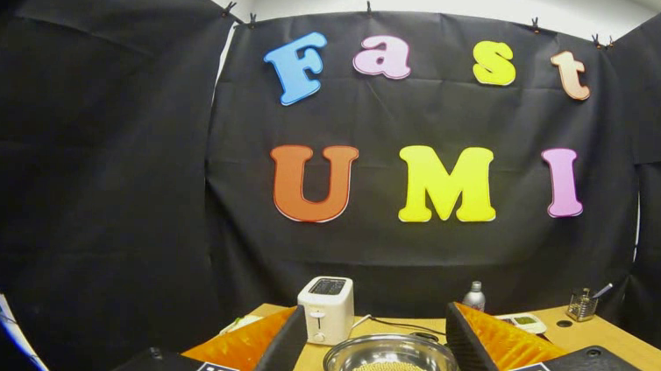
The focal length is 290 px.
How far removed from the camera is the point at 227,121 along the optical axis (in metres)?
1.034

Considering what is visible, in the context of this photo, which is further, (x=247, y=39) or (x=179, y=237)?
(x=247, y=39)

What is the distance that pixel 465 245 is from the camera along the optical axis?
808mm

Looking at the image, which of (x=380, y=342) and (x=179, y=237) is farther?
(x=179, y=237)

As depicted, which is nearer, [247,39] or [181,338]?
[181,338]

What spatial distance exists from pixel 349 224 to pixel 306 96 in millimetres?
544

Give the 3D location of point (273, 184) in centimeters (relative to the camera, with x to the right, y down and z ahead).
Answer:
(-20.1, -0.5, 97.9)

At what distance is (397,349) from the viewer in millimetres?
485

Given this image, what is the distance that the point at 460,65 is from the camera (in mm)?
862

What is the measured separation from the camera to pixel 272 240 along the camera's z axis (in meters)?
0.951

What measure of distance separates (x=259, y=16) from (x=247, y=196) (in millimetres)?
1038

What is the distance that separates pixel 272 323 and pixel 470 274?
858 mm

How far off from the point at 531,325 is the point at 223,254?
102.5cm

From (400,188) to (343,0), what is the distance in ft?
3.470

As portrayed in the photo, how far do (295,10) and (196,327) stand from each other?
158.4 cm

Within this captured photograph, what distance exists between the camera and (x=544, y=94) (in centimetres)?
76.1

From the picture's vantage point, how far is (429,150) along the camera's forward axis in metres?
0.865

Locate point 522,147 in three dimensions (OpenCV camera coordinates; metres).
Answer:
(0.650, -0.154, 0.788)

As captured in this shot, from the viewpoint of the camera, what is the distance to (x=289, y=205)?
958 millimetres

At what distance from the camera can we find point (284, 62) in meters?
1.019

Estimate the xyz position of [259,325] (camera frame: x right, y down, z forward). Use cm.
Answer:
(-3.9, 7.9, 12.4)
